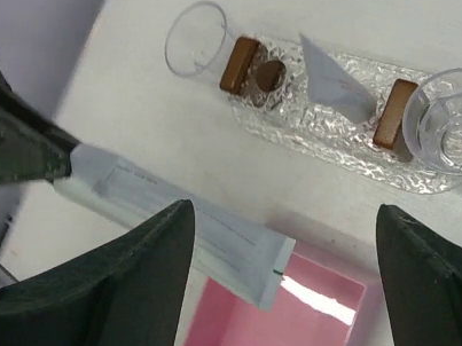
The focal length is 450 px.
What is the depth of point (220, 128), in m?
0.546
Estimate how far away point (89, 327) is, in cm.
7.2
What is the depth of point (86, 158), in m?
0.248
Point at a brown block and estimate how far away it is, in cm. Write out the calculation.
Pixel: (388, 133)
Edge pixels: (383, 147), (406, 81)
Apparent size = sqrt((406 - 383)^2 + (147 - 81)^2) = 70 px
Real size ≈ 5.8 cm
Distance from the camera = focal length * real size / apparent size = 450 * 5.8 / 70 = 37.3 cm
